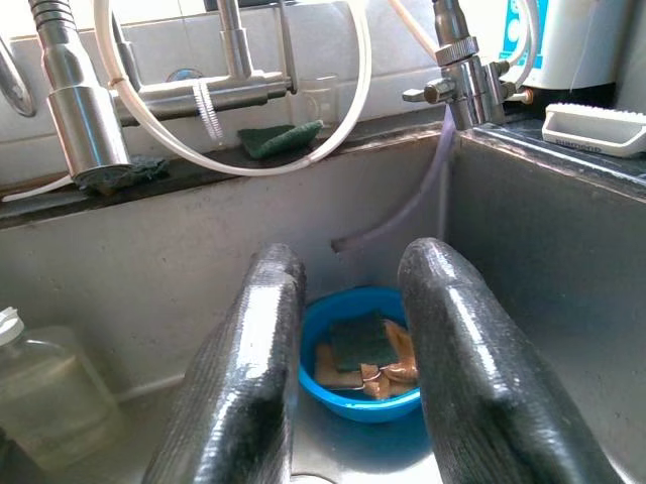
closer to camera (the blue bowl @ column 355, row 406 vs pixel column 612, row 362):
Pixel column 612, row 362.
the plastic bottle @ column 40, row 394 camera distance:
33 centimetres.
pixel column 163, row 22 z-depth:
35 centimetres.
